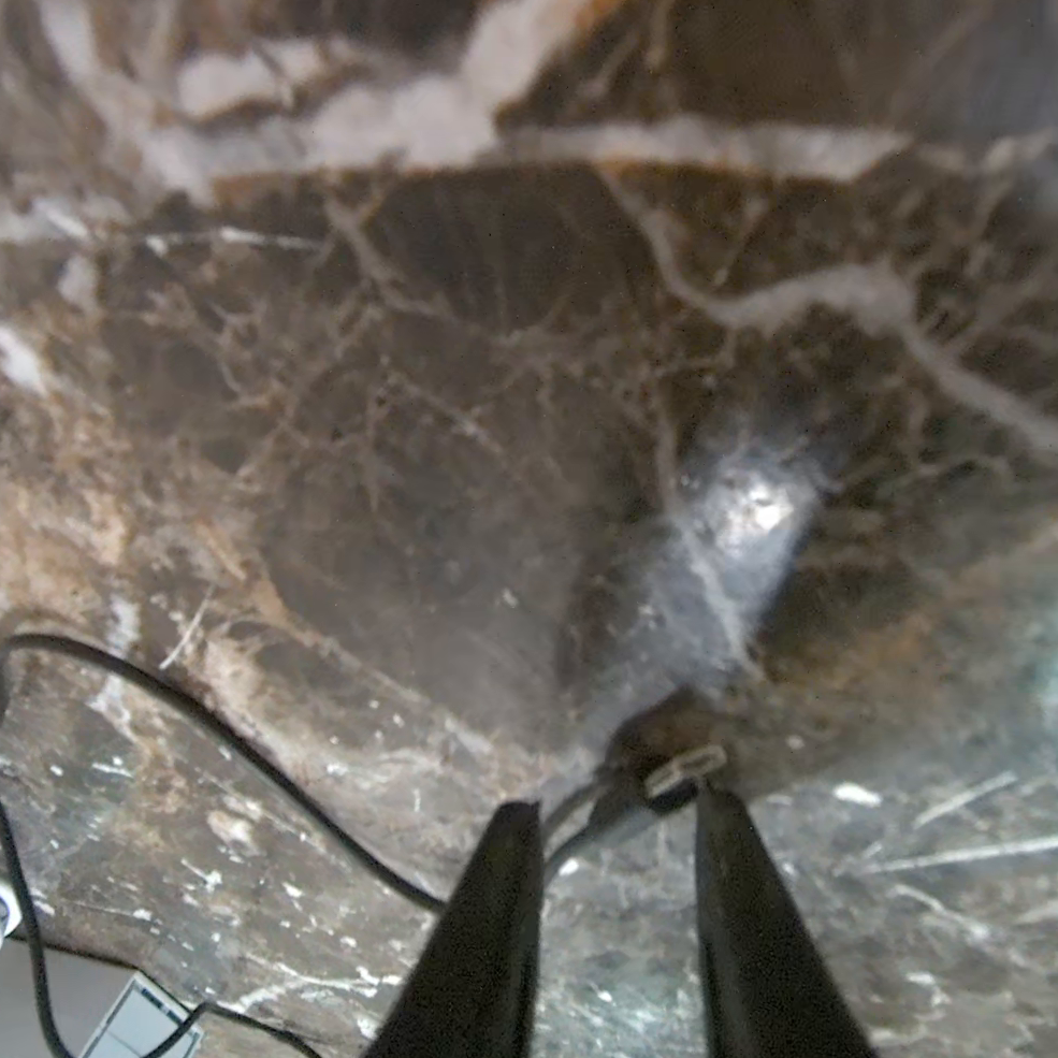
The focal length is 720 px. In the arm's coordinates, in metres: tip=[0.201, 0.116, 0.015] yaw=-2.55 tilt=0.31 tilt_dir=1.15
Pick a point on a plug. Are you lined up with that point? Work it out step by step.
Plug: at (685, 766)
Spot straight below the gripper: (632, 793)
Error right in the image ≈ 0.007 m
Error up in the image ≈ 0.006 m
Image right, in the arm's axes = (cos(yaw), sin(yaw)) = (cos(-2.55), sin(-2.55)) = (-0.830, -0.558)
Image up, in the arm's axes = (-sin(yaw), cos(yaw)) = (0.558, -0.830)
Move = error right × image right + error up × image up = 0.007 × (-0.830, -0.558) + 0.006 × (0.558, -0.830) = (-0.002, -0.009) m
Goal = tip + move = (0.201, 0.116) + (-0.002, -0.009) = (0.199, 0.107) m
Distance to move = √((-0.002)² + (-0.009)²) = 0.009 m
Lined up (within 0.02 m)? 0.009 < 0.02, so yes
